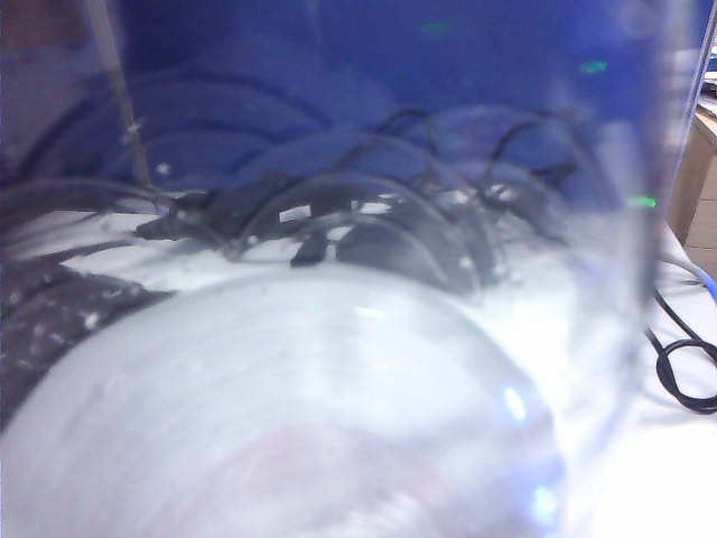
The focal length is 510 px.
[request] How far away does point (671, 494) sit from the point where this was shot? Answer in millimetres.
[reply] 238 millimetres from the camera.
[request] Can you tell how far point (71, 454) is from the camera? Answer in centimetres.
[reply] Around 19.0 centimetres.
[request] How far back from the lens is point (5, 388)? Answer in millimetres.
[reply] Close to 210 millimetres.
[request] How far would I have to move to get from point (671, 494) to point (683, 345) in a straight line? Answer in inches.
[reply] It comes to 3.9 inches.
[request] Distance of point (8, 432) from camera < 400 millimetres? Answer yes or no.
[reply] yes
